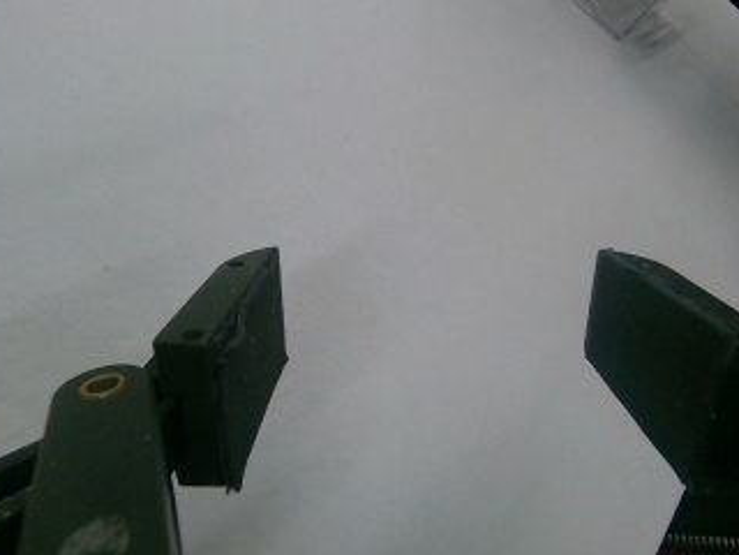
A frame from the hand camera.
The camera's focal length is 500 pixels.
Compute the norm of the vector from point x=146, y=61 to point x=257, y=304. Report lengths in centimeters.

Best guess: 14.8 cm.

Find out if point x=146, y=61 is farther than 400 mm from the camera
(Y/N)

N.

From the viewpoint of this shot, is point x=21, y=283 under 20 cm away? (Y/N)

Y.

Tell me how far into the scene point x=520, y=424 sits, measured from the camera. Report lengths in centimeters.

Point x=520, y=424 sits about 17.6 cm away.

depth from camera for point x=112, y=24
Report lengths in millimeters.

Point x=112, y=24 sits about 193 mm away.

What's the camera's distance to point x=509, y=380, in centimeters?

That's 18.3 cm.

